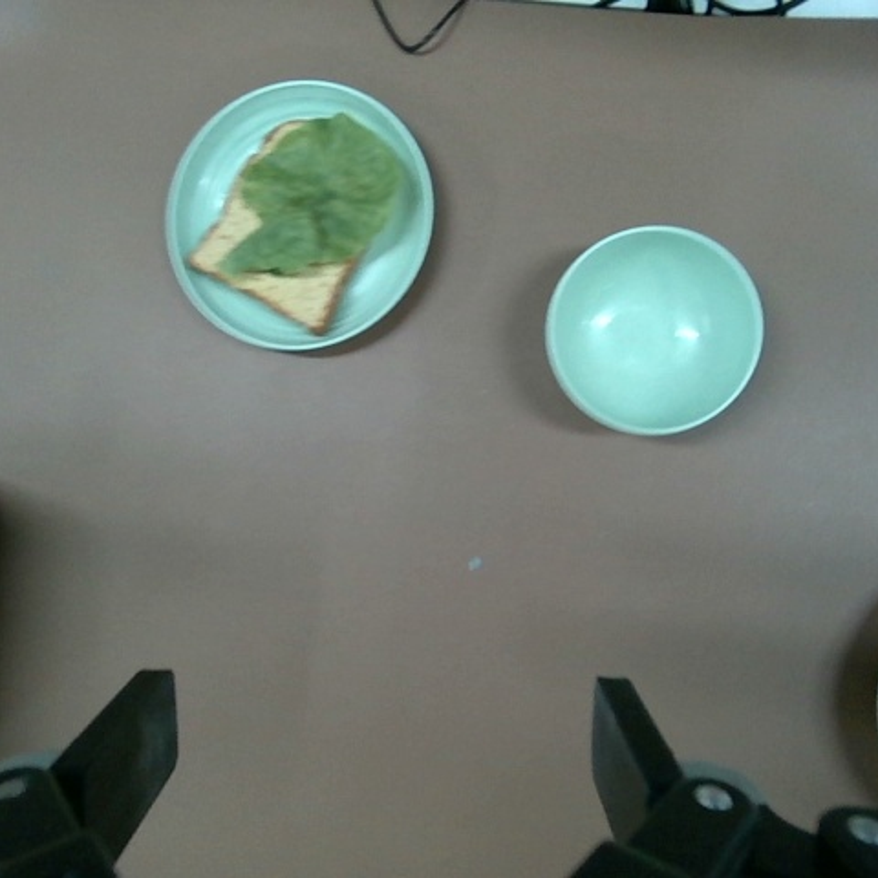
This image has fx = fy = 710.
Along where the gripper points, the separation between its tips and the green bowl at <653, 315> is 344 mm.
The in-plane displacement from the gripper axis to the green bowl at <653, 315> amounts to 166 mm to the right and 125 mm up.
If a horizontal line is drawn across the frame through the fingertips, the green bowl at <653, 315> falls above it.
